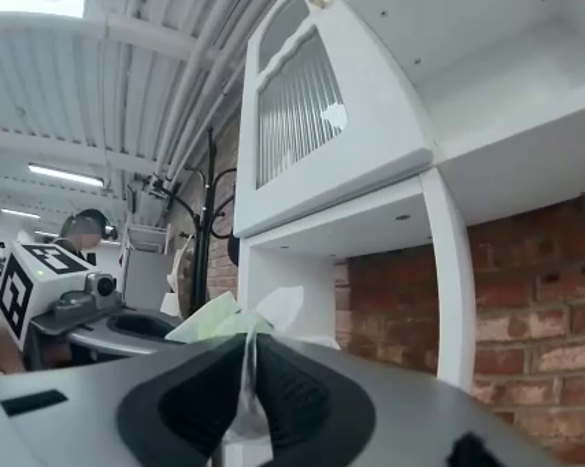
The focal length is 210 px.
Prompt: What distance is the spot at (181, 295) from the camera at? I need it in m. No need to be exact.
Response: 0.60

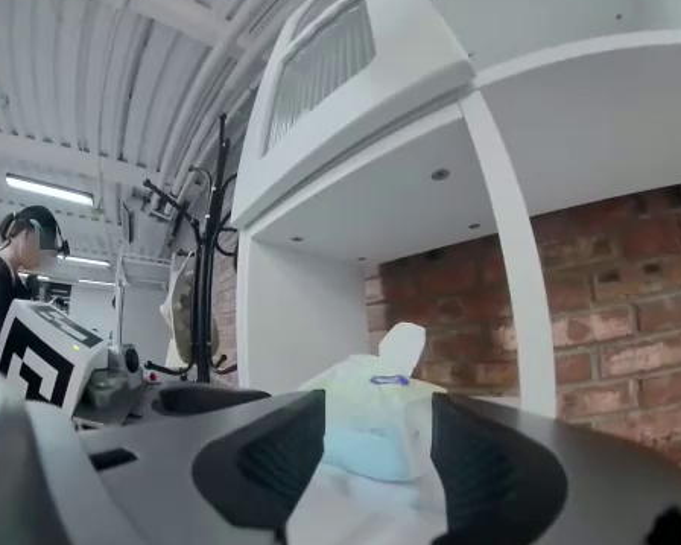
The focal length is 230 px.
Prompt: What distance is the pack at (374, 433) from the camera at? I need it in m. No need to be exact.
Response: 0.14

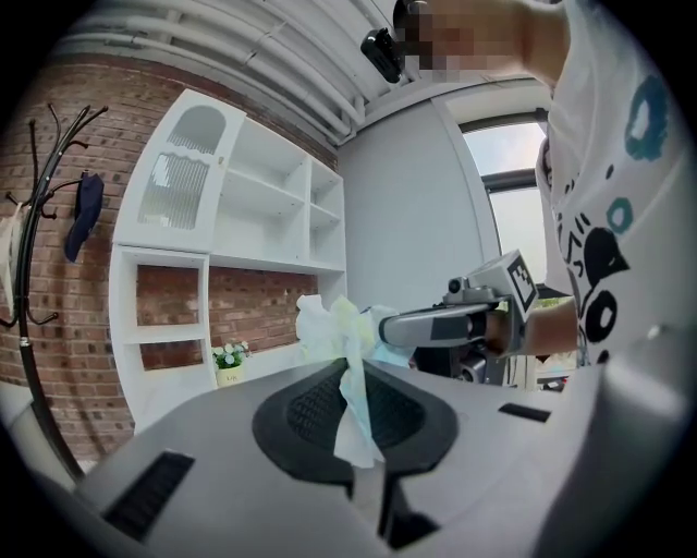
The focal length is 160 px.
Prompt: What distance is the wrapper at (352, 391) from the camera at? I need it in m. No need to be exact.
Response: 0.09

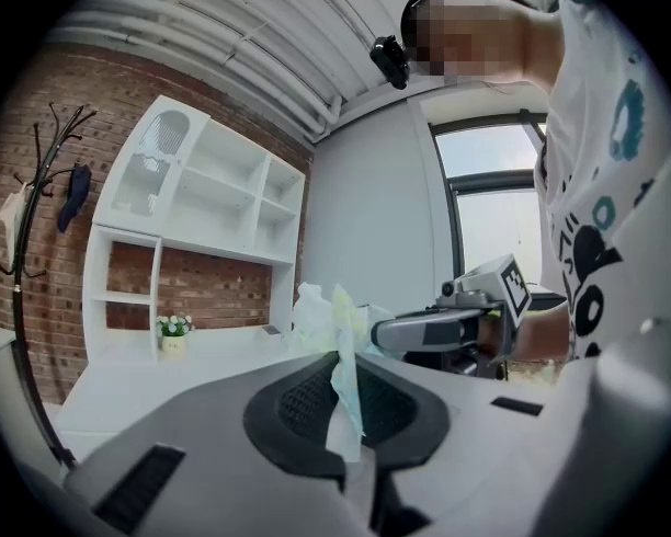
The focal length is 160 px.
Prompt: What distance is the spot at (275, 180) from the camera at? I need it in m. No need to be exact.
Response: 1.09

